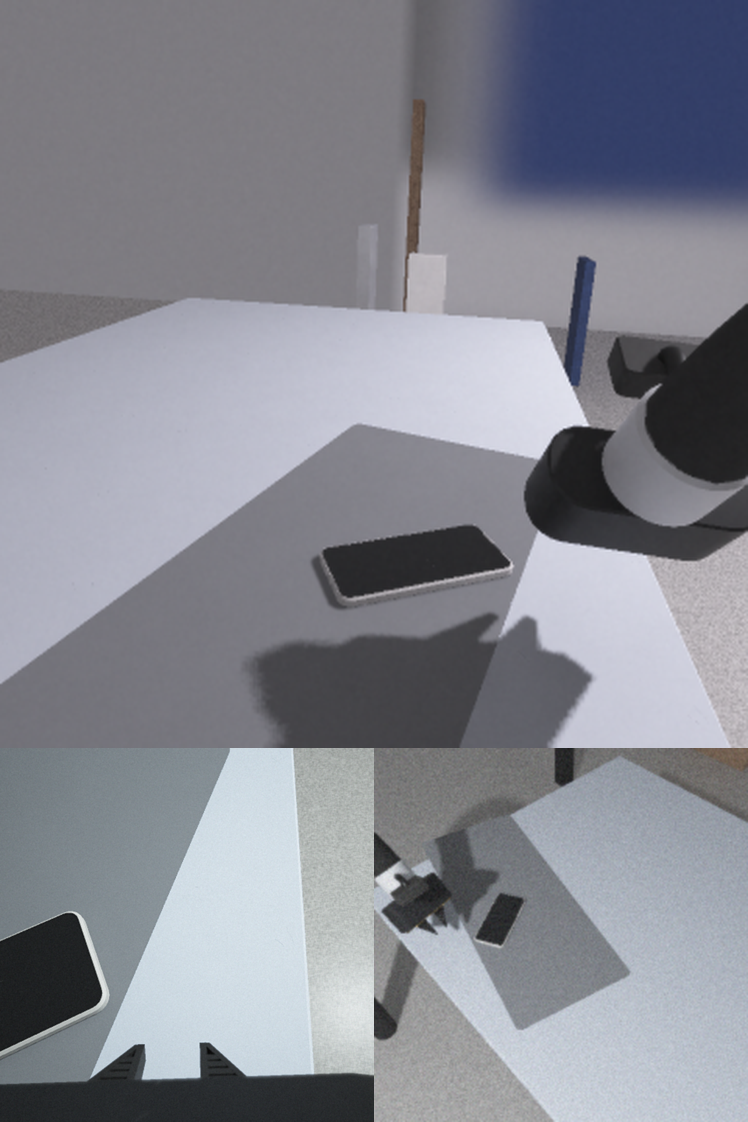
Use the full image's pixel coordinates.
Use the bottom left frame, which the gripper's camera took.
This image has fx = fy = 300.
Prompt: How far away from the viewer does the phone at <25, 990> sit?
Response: 19.7 cm, roughly.

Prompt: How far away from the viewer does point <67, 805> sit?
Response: 27.3 cm, roughly.

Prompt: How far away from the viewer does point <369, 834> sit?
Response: 103.3 cm, roughly.

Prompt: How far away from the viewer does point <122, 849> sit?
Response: 24.5 cm, roughly.

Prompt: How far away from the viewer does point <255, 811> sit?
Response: 24.4 cm, roughly.

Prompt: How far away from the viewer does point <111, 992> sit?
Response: 19.8 cm, roughly.

